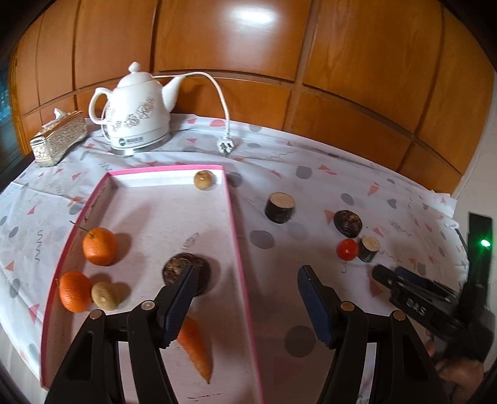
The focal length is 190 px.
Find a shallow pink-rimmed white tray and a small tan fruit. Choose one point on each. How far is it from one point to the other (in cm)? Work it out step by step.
Shallow pink-rimmed white tray: at (159, 216), depth ≈ 21.9 cm
Small tan fruit: at (202, 180), depth ≈ 25.1 cm
Gap across the image ≈ 6.9 cm
Depth gap = 25.1 - 21.9 = 3.2 cm
Distance = √(gap across the image² + depth gap²) = √(6.9² + 3.2²) = 7.6 cm
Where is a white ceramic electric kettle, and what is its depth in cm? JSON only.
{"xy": [137, 118], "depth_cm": 28.6}
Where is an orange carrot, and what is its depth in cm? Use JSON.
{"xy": [189, 337], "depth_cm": 11.8}
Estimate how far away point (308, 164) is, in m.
0.37
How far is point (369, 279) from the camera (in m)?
0.20
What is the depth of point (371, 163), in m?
0.43
